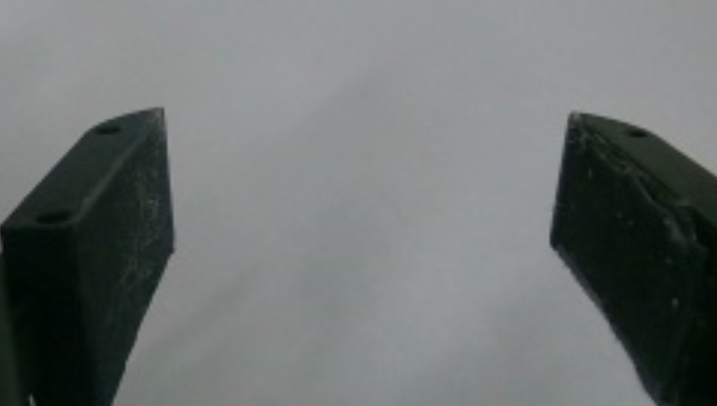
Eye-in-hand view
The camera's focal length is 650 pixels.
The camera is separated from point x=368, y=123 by 18.0 cm.
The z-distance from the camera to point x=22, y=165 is 16.0 cm.
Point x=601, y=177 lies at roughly 9.7 cm from the camera.
